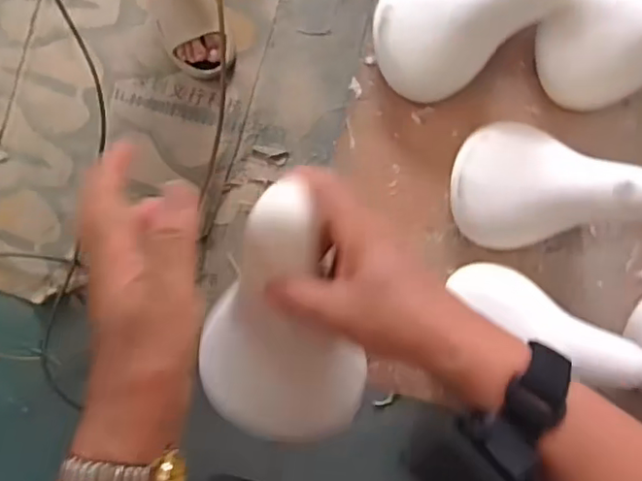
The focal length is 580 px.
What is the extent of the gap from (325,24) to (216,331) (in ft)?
2.683

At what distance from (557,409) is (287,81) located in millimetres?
924

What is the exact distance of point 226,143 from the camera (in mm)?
1085

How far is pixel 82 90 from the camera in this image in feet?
3.802

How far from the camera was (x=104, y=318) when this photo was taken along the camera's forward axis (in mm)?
284

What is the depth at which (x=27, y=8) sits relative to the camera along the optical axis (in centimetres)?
116.4

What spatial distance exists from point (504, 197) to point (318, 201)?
25.6 centimetres

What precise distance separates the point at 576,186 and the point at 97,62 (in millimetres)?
952

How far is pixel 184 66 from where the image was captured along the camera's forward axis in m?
1.093

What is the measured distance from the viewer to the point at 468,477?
10.26 inches

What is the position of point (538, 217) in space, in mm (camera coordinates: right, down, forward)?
(196, -21, 511)

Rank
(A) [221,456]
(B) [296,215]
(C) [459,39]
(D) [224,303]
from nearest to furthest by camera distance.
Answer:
(B) [296,215]
(D) [224,303]
(C) [459,39]
(A) [221,456]

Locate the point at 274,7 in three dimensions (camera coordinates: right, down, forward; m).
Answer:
(-0.087, -0.438, 1.093)

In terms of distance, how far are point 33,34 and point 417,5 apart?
3.042 ft

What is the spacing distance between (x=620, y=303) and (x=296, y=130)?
681 mm

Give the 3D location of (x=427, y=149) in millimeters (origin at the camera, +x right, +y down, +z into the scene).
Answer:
(110, -94, 592)

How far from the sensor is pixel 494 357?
28.2cm

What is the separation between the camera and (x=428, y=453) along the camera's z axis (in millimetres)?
262

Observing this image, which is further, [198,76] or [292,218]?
[198,76]

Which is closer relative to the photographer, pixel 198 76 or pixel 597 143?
pixel 597 143

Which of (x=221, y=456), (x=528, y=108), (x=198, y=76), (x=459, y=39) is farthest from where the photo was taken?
(x=198, y=76)

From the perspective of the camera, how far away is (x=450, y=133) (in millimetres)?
590
